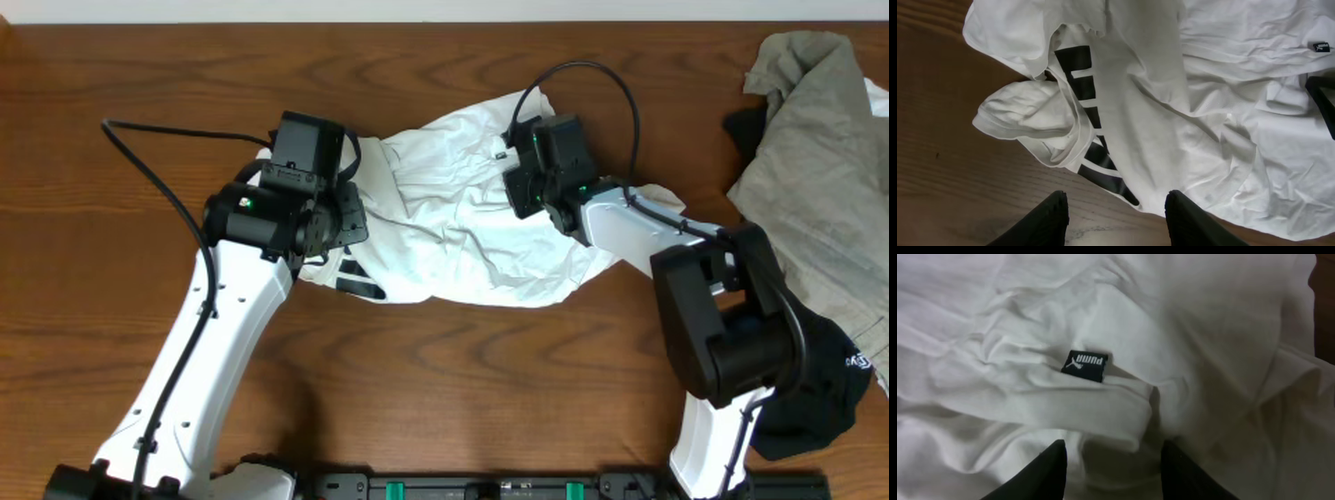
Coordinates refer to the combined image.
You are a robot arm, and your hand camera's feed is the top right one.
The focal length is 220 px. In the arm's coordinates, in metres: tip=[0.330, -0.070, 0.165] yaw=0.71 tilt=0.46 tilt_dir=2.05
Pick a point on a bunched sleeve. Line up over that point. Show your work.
Bunched sleeve: pixel (1027, 113)
Going straight down, the gripper lands at: (1101, 151)
Gap right in the image ≈ -0.081 m
Gap up in the image ≈ 0.043 m
Image right, in the arm's axes = (cos(yaw), sin(yaw)) = (cos(0.71), sin(0.71)) = (0.758, 0.652)
Image up, in the arm's axes = (-sin(yaw), cos(yaw)) = (-0.652, 0.758)
Move = gap right · image right + gap up · image up = -0.081 · (0.758, 0.652) + 0.043 · (-0.652, 0.758) = (-0.089, -0.020) m
Goal = tip + move = (0.330, -0.070) + (-0.089, -0.020) = (0.241, -0.090) m
Distance to move = √((-0.089)² + (-0.020)²) = 0.091 m
Lined up before moving (within 0.02 m)? 0.091 ≥ 0.02, so no
